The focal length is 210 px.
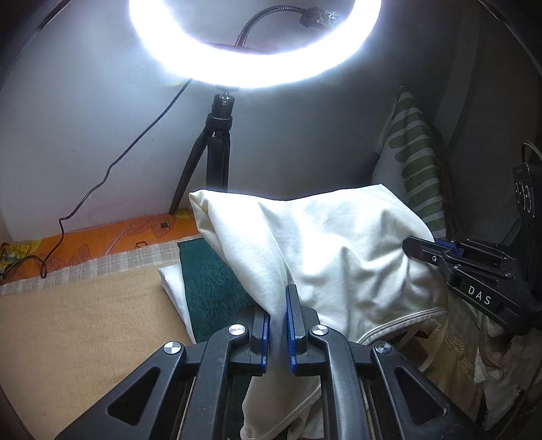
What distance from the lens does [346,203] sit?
0.642 ft

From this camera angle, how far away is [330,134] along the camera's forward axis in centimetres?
42.4

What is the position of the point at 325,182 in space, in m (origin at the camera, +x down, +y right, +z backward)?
(-0.138, 0.137, -0.532)

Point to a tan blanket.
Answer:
[78, 332]

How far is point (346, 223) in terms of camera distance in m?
0.19

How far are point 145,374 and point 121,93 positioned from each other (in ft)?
0.94

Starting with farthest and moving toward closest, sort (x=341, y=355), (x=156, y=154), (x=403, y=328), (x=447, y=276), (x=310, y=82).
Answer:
(x=310, y=82) > (x=156, y=154) > (x=403, y=328) > (x=447, y=276) > (x=341, y=355)

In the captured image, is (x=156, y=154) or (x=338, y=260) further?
(x=156, y=154)

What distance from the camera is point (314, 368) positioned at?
64 millimetres

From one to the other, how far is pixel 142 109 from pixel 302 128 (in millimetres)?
296

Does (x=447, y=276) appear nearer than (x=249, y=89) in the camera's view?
Yes

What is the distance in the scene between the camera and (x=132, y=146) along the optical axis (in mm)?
216

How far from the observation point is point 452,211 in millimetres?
685

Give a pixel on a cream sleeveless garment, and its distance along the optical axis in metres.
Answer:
(339, 244), 0.175 metres

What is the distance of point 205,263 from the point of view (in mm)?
188

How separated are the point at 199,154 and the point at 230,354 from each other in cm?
25.6

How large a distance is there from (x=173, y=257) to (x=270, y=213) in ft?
0.51

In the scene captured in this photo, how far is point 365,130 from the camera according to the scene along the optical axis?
47.4 cm

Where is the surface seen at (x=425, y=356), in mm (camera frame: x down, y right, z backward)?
(157, 194, -179)
